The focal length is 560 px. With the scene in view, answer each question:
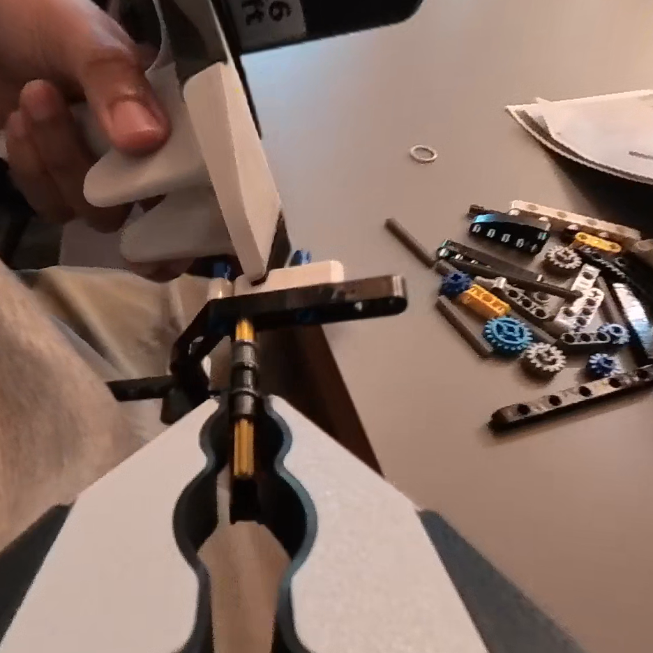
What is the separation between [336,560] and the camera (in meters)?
0.080

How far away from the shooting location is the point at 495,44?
1.670ft

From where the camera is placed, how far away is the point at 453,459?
23.7 cm

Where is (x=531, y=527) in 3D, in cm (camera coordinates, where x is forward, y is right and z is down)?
(22.1, 7.9, 8.0)

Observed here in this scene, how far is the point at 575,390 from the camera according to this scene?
263mm

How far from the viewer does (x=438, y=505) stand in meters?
0.221

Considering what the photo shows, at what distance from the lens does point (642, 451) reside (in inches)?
10.04

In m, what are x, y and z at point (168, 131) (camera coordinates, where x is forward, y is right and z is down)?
(0.191, -0.052, -0.059)

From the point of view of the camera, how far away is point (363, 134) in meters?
0.400

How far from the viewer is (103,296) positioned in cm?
31.8

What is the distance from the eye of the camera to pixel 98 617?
0.064 metres

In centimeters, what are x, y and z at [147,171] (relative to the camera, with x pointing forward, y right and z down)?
(18.4, -5.7, -4.6)
